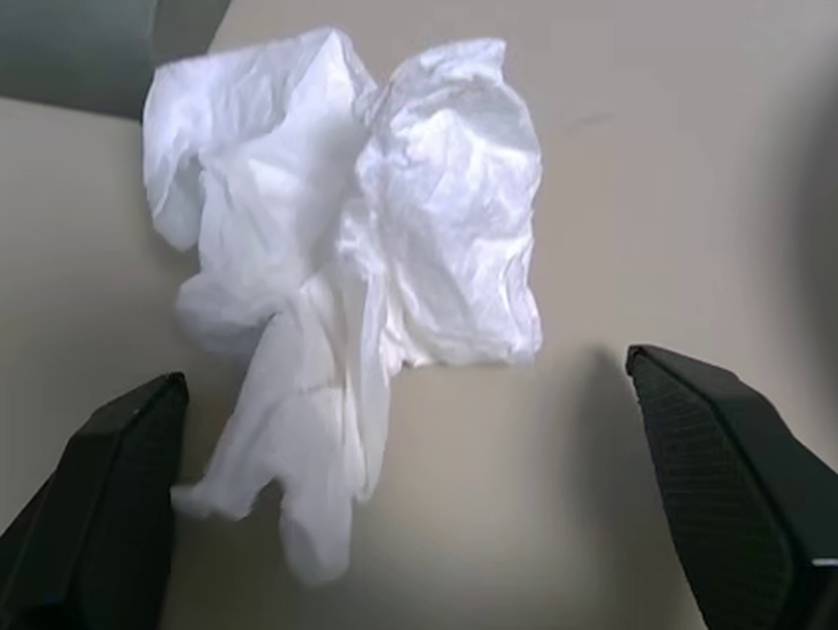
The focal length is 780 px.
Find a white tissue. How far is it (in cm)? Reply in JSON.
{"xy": [354, 211], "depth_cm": 10.8}
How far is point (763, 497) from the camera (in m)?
0.08
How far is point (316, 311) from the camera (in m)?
0.12
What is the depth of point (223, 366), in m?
0.12
